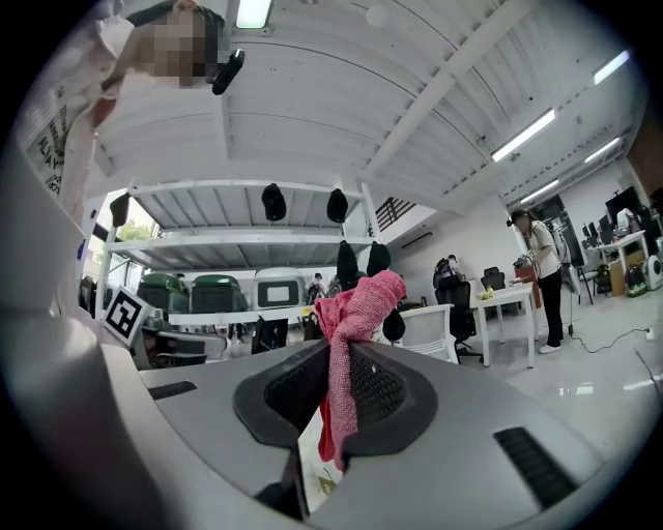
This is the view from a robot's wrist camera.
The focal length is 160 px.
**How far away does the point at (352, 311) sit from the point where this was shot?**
0.10 m

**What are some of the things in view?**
Pink fabric, gripper jaws, white racks, black caps, bins, tables, chairs, people

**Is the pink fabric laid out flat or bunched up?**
It is bunched up and hanging down between the gripper's jaws.

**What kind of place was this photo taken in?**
It was taken in a large indoor workspace with a white ceiling and a shiny pale floor.

